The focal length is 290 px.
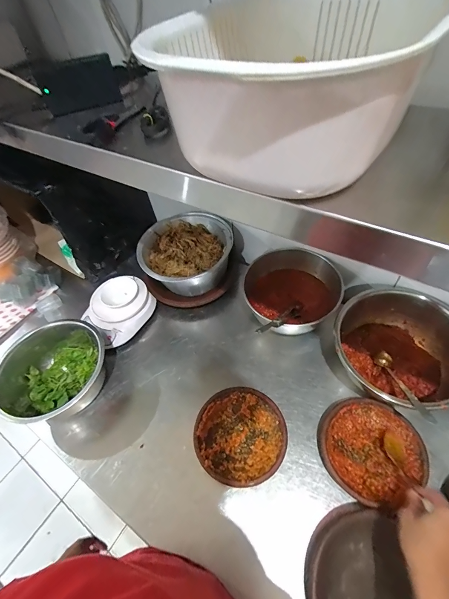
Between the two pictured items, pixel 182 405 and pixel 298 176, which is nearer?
pixel 298 176

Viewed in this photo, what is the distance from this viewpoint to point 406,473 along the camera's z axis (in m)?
0.48

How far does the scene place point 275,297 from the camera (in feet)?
2.23

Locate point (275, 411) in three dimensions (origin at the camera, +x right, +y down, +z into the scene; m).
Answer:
(0.095, 0.209, 0.540)

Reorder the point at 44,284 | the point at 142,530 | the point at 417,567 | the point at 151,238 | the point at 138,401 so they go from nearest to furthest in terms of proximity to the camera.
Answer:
the point at 417,567 < the point at 142,530 < the point at 138,401 < the point at 151,238 < the point at 44,284

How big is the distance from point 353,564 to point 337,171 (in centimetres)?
53.2

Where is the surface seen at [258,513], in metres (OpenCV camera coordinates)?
(0.056, 0.354, 0.481)

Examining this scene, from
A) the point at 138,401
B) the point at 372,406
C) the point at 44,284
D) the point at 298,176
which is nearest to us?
the point at 298,176

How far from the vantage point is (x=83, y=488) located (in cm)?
133.6

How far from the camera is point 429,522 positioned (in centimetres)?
36.1

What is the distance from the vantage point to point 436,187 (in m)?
0.41

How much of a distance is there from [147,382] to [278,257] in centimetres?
40.1

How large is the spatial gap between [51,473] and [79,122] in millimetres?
1547

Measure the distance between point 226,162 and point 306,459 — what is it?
0.51 metres

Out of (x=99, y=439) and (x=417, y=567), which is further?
(x=99, y=439)

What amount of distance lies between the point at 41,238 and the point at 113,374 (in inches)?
25.98

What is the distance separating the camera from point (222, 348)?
0.66 meters

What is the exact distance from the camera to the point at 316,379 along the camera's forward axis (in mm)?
609

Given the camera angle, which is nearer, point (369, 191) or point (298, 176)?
point (298, 176)

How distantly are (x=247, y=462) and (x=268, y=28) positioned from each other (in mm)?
623

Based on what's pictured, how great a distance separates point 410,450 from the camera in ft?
1.62

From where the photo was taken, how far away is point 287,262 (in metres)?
0.67

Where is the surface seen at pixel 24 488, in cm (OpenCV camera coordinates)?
(-93.7, 88.9, 136.3)
